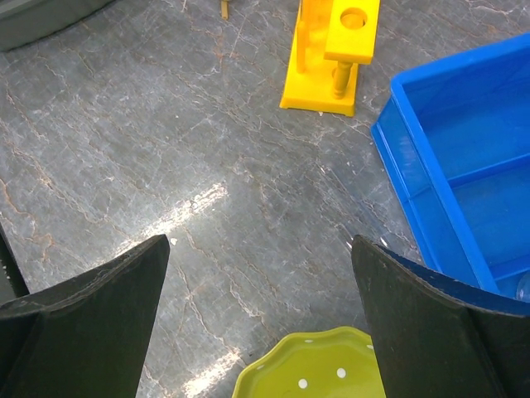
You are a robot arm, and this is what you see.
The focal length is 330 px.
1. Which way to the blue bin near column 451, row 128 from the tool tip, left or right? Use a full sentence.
Compared with the jaws, the blue bin near column 451, row 128 is off to the right.
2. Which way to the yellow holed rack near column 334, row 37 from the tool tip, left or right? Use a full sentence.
Compared with the jaws, the yellow holed rack near column 334, row 37 is off to the right.
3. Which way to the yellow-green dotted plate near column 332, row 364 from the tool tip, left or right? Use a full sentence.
Compared with the jaws, the yellow-green dotted plate near column 332, row 364 is off to the right.
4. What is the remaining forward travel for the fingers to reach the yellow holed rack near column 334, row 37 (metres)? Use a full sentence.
The forward distance from the fingertips along the gripper's axis to the yellow holed rack near column 334, row 37 is 0.188 m.
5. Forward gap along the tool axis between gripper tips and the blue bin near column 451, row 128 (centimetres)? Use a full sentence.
Along where the gripper points, the separation between its tips and the blue bin near column 451, row 128 is 18.7 cm.
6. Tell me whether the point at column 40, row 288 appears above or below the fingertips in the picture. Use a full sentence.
In the picture, the point at column 40, row 288 is below the fingertips.
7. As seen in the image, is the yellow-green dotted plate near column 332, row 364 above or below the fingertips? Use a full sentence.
The yellow-green dotted plate near column 332, row 364 appears below the fingertips in the image.
